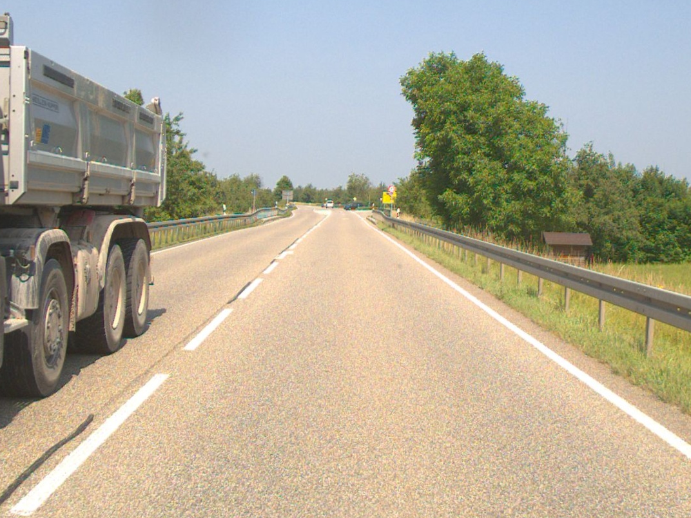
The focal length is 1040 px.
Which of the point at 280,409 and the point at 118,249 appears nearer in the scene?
the point at 280,409

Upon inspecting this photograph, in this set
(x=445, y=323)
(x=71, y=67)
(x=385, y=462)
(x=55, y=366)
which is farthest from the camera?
(x=445, y=323)

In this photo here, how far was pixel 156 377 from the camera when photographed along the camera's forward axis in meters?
9.10

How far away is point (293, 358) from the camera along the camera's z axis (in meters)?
10.3

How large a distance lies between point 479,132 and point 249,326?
1690 inches

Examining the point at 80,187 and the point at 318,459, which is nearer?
the point at 318,459

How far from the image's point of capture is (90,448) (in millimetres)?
6496

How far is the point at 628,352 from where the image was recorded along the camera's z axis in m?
10.5

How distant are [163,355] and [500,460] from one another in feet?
16.0

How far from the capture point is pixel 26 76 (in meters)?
7.34

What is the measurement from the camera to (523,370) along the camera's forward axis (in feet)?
32.4

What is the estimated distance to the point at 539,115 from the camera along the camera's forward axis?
56.7 metres

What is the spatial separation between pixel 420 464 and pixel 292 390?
248 centimetres

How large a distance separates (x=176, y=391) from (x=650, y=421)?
3.66 meters

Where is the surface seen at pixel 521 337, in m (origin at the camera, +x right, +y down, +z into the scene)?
(2.07, 0.87, 12.23)

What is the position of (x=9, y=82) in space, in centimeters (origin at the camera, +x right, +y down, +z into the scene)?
(-207, -104, 642)

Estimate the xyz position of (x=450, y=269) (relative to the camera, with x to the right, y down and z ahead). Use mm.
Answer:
(2440, 229, 24111)

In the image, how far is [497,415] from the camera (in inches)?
302

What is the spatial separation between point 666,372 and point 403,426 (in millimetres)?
3049

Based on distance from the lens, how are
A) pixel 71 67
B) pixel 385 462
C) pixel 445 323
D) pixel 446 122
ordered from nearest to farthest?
1. pixel 385 462
2. pixel 71 67
3. pixel 445 323
4. pixel 446 122

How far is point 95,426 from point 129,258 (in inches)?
168

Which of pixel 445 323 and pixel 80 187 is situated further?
pixel 445 323

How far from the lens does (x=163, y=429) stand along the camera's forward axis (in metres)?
7.06
